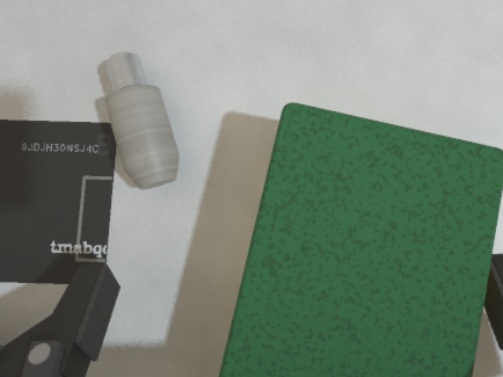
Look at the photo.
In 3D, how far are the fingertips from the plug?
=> 6.4 cm.
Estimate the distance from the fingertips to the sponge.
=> 2.2 cm.
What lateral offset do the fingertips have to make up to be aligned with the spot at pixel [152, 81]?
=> Left by 4.9 cm.
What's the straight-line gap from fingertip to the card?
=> 9.8 cm.
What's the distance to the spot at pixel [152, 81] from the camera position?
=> 14.5 cm.
